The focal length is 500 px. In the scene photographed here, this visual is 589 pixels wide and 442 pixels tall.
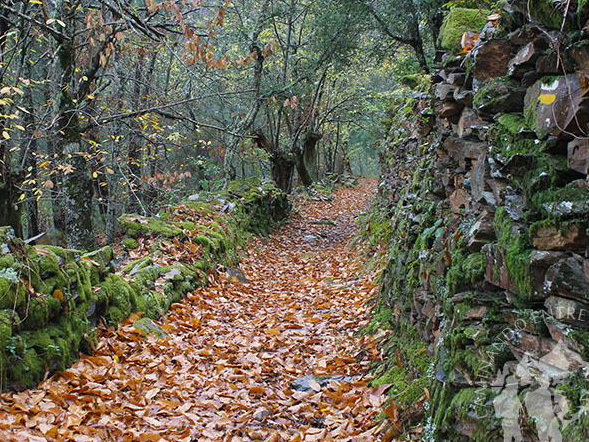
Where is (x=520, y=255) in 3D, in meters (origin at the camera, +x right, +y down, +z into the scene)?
(1.21, 0.18, 2.85)

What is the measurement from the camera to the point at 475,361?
3048 millimetres

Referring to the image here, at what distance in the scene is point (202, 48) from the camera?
519 centimetres

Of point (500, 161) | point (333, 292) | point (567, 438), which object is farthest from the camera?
point (333, 292)

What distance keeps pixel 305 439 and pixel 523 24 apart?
3.19 metres

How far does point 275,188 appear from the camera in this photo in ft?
51.7

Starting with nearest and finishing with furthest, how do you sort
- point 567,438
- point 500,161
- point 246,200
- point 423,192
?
point 567,438 → point 500,161 → point 423,192 → point 246,200

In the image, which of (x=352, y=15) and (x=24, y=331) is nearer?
(x=24, y=331)

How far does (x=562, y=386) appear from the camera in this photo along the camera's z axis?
94.9 inches

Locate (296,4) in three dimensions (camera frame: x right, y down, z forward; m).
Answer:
(0.05, -7.19, 16.41)

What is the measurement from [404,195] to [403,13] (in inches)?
300

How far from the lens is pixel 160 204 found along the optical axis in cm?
1143

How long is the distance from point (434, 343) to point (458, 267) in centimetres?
70

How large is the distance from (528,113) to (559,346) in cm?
135

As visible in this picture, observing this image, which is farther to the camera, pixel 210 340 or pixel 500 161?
pixel 210 340

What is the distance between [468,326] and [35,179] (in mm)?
7398

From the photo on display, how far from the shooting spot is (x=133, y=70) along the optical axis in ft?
44.4

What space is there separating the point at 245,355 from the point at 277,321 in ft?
4.01

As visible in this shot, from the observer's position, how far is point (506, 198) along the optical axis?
10.5 ft

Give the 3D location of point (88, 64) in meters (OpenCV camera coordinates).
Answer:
(-3.84, -2.92, 8.90)

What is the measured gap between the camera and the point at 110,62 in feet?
31.0

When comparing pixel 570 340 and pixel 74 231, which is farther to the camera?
pixel 74 231

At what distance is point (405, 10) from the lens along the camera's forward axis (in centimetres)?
1289
